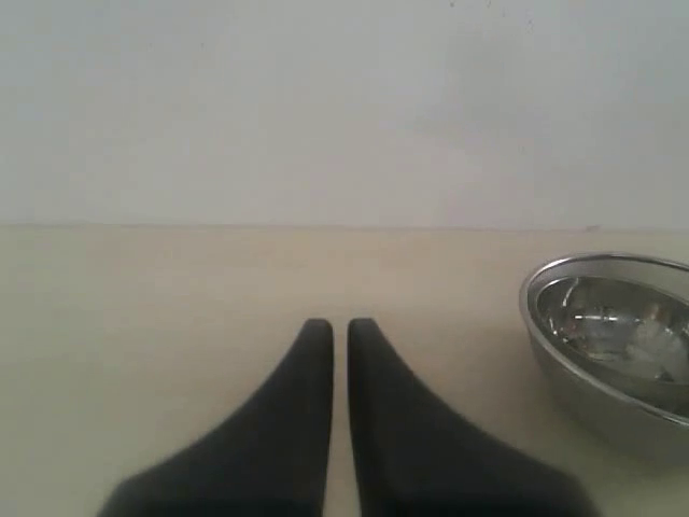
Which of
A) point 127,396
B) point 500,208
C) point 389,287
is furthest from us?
point 500,208

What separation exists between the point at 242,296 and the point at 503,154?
1.196ft

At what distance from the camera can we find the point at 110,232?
2.127 ft

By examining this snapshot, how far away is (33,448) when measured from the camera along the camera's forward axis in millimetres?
354

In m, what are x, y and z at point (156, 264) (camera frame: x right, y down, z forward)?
(-0.204, 0.033, 0.583)

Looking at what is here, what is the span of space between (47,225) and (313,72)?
14.89 inches

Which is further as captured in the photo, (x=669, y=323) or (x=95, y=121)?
(x=95, y=121)

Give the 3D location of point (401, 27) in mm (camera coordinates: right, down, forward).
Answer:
(63, -225, 579)

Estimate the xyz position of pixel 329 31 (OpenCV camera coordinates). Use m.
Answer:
(-0.014, -0.220, 0.578)

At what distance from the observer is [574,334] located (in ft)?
1.417

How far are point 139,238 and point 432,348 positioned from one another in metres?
0.377

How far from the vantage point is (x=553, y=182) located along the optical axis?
2.237ft

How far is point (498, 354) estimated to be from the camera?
0.459 m

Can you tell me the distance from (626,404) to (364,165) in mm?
411

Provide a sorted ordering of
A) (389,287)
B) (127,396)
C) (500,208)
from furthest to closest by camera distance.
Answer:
(500,208) → (389,287) → (127,396)

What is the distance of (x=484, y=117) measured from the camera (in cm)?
63.5

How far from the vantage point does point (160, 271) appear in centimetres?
56.9

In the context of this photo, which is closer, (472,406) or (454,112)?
(472,406)

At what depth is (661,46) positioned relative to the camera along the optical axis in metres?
0.600

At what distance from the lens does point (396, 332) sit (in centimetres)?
48.4

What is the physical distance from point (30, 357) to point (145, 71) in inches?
12.57

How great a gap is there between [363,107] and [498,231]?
9.68 inches

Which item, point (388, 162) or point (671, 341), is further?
point (388, 162)
